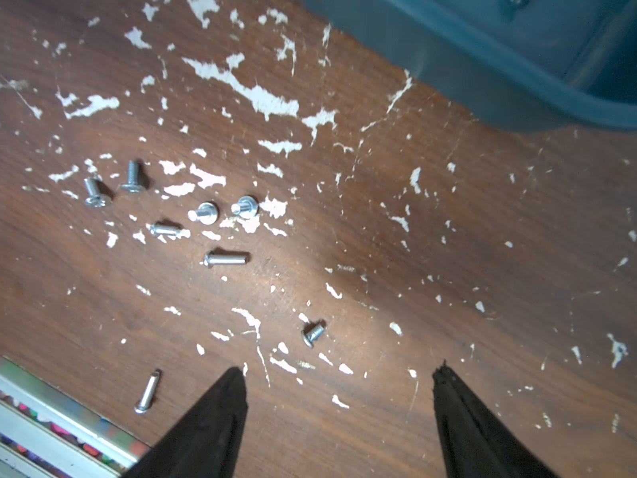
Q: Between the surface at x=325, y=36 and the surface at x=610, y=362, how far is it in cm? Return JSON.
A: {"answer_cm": 22.4}
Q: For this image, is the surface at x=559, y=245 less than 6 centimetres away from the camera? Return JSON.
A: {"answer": false}
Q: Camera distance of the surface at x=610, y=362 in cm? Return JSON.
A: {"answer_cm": 13.7}
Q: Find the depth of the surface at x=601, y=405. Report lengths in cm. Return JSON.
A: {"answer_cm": 14.1}
